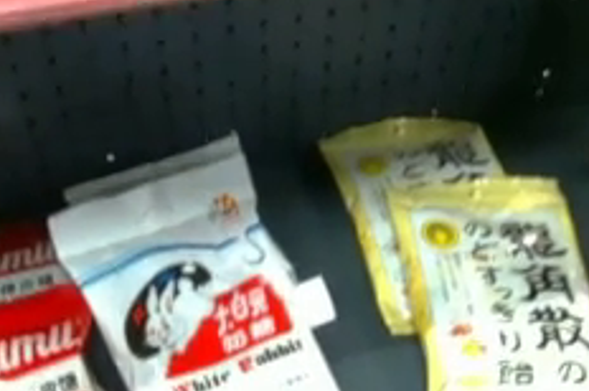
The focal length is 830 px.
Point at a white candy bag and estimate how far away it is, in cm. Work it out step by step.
Location: (166, 250)
Endpoints: (120, 370), (291, 292)
Span in the image = sqrt((291 - 120)^2 + (370 - 292)^2) = 188 px
True span ≈ 11.8 cm
Depth = focal length * true span / span in the image = 830 * 11.8 / 188 = 52.1 cm
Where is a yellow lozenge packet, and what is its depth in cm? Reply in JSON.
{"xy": [503, 308], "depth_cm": 55.1}
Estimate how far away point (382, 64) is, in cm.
63.0
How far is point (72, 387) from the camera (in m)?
0.496
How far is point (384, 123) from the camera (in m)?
0.667
